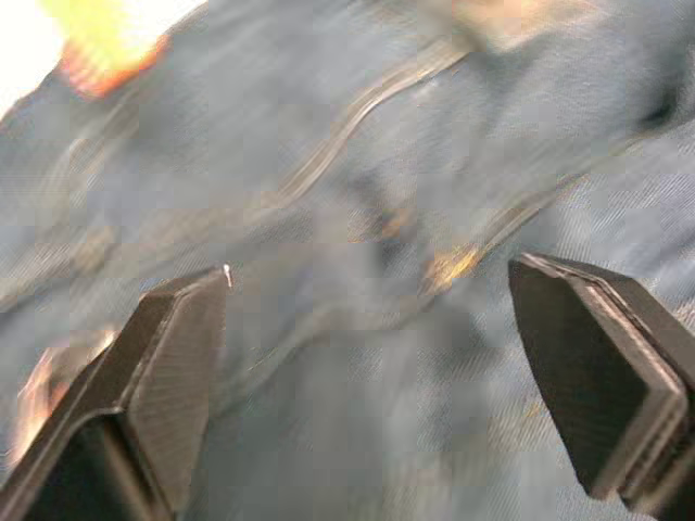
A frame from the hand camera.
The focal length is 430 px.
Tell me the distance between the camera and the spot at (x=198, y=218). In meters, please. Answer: 0.186
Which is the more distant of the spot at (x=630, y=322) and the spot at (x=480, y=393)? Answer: spot at (x=480, y=393)
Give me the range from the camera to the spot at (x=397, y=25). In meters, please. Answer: 0.233
